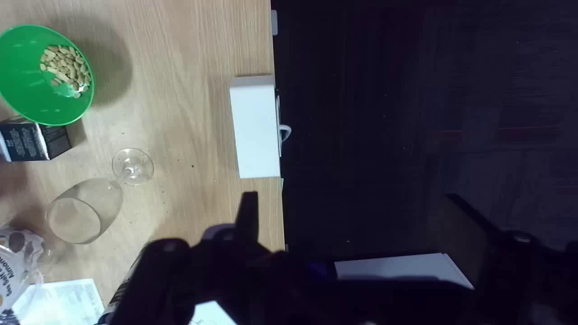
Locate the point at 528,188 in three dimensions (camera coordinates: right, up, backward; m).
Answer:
(1.143, -0.112, -1.586)

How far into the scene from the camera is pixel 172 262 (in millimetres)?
99

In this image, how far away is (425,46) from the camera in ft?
4.41

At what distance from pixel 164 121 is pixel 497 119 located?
1.43 meters

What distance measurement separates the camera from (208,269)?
0.11 m

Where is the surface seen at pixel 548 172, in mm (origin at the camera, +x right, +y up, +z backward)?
(1219, -36, -1562)

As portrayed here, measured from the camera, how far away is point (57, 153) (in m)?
0.59

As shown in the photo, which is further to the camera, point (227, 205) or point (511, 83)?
point (511, 83)

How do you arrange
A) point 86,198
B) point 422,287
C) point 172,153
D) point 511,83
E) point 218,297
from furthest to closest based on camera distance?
point 511,83, point 172,153, point 86,198, point 218,297, point 422,287

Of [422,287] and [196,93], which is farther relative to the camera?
[196,93]

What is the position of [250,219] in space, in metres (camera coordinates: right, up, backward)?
(-0.015, -0.021, -0.129)

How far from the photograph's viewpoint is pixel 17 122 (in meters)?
0.55

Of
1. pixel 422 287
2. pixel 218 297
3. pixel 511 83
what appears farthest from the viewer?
pixel 511 83

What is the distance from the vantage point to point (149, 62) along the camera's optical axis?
0.58m

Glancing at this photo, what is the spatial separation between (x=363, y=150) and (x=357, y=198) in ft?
0.78

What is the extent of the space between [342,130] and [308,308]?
1.39 m

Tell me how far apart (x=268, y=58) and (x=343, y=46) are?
0.82m

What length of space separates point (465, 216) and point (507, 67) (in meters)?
1.56

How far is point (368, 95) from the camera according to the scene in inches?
54.86

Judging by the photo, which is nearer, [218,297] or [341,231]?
[218,297]

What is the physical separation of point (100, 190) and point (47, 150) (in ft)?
0.35

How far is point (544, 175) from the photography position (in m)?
1.57

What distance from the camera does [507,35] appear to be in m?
1.34
